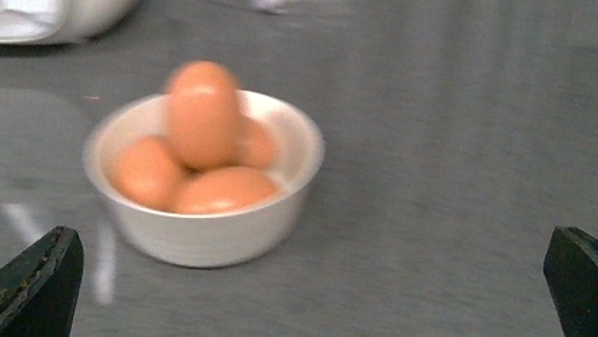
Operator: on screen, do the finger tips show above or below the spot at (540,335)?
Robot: Above
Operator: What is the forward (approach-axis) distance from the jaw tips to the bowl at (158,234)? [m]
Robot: 0.131 m
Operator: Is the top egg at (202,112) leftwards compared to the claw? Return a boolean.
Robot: True
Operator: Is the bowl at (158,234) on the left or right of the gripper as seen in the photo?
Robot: Left
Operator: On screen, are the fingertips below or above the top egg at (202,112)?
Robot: Below
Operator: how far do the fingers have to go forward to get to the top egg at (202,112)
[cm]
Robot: 17.3 cm
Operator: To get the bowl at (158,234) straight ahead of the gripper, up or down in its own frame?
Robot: Down
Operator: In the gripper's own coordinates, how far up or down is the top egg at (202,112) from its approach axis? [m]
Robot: Down: 0.073 m
